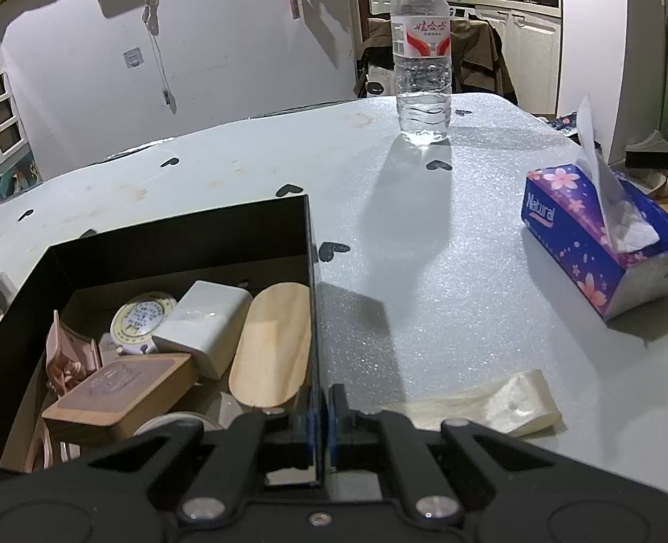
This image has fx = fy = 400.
Looking at the round printed disc at (141, 315) and the brown wooden case at (117, 398), the one further back is the round printed disc.
Of the two, the purple tissue box at (599, 240) and the black box at (186, 240), the farther is the black box.
Pixel (195, 88) has a depth from the camera of 1.07 m.
From the viewpoint of this photo, the white rounded block at (202, 323) is 0.22 m away.
